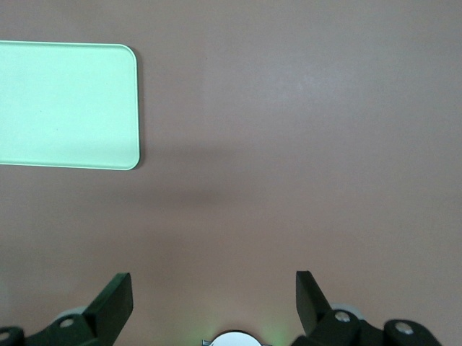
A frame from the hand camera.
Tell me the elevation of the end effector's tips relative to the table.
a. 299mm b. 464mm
b.
